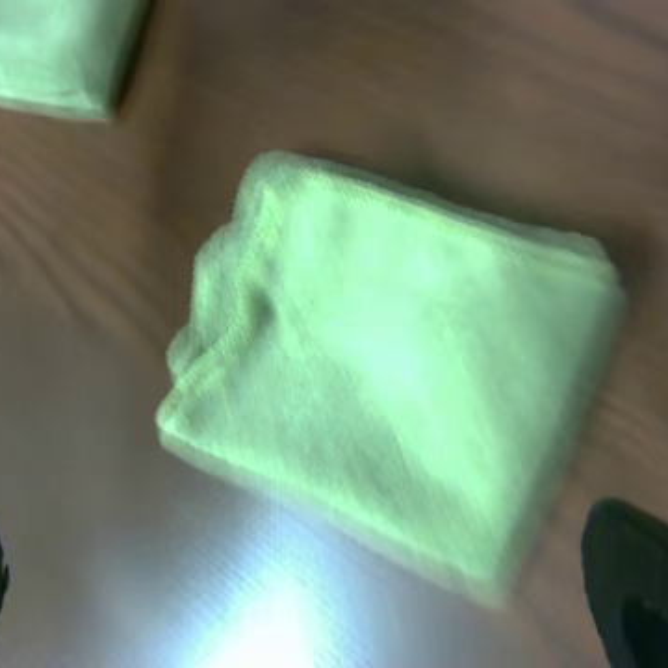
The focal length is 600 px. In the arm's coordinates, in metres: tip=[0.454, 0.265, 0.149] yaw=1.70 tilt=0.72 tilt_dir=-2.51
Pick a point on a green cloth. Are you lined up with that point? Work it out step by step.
Green cloth: at (388, 349)
Spot straight below the gripper: (422, 494)
Offset right in the picture ≈ -0.010 m
Offset up in the picture ≈ 0.052 m
Picture right, in the arm's axes = (cos(yaw), sin(yaw)) = (cos(1.70), sin(1.70)) = (-0.129, 0.992)
Picture up, in the arm's axes = (-sin(yaw), cos(yaw)) = (-0.992, -0.129)
Move = offset right · picture right + offset up · picture up = -0.010 · (-0.129, 0.992) + 0.052 · (-0.992, -0.129) = (-0.050, -0.017) m
New position = tip + move = (0.454, 0.265) + (-0.050, -0.017) = (0.404, 0.248) m
Distance to move = √((-0.050)² + (-0.017)²) = 0.053 m
Lined up (within 0.02 m)? 0.053 ≥ 0.02, so no
